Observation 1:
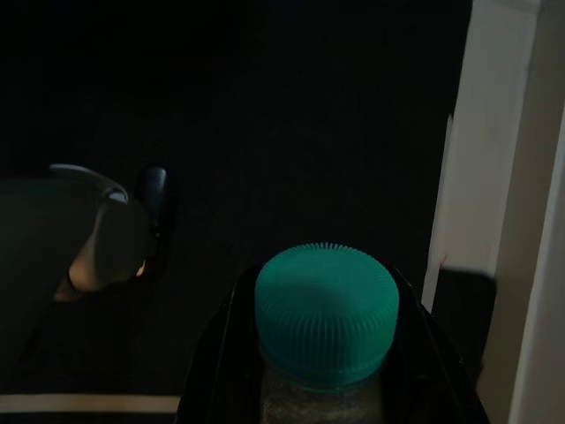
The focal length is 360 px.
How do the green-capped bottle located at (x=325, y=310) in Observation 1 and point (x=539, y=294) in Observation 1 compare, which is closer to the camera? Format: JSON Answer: {"answer": "green-capped bottle located at (x=325, y=310) in Observation 1"}
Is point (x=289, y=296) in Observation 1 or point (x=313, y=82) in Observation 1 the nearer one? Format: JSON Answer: {"answer": "point (x=289, y=296) in Observation 1"}
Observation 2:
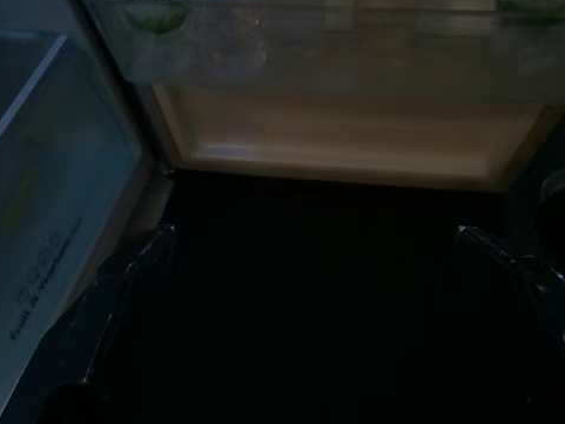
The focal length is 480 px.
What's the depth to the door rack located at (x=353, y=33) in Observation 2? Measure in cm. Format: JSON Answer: {"answer_cm": 38.8}
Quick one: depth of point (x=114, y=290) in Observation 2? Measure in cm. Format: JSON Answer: {"answer_cm": 8.2}
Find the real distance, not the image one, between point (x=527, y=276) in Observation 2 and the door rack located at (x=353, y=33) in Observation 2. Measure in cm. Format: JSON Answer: {"answer_cm": 34.3}
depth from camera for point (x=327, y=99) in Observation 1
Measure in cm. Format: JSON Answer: {"answer_cm": 63.7}
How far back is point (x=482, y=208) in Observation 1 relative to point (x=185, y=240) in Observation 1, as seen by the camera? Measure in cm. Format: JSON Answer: {"answer_cm": 9.1}
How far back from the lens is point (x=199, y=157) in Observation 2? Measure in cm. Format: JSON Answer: {"answer_cm": 67.9}
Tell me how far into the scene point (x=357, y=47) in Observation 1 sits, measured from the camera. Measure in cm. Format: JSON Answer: {"answer_cm": 64.5}
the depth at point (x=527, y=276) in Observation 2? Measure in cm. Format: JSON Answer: {"answer_cm": 8.5}
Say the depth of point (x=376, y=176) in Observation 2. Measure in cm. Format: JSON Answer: {"answer_cm": 67.2}
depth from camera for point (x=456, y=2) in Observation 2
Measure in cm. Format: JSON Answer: {"answer_cm": 37.4}
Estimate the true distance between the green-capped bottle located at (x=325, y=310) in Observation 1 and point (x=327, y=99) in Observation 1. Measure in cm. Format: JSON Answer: {"answer_cm": 61.5}
